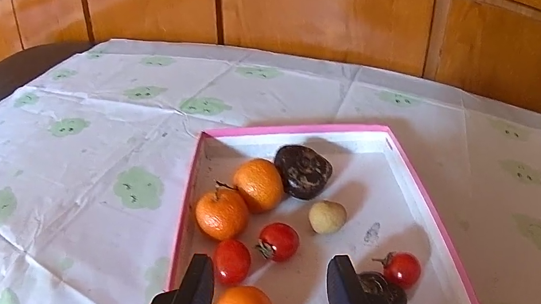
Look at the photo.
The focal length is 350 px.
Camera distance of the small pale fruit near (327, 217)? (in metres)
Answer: Around 0.26 m
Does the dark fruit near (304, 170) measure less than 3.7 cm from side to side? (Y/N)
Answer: N
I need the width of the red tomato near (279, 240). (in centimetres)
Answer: Around 3 cm
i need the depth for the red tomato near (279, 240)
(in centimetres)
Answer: Around 24 cm
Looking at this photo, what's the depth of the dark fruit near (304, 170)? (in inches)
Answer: Around 11 in
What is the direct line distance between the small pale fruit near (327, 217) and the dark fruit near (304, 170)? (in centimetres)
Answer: Around 5 cm
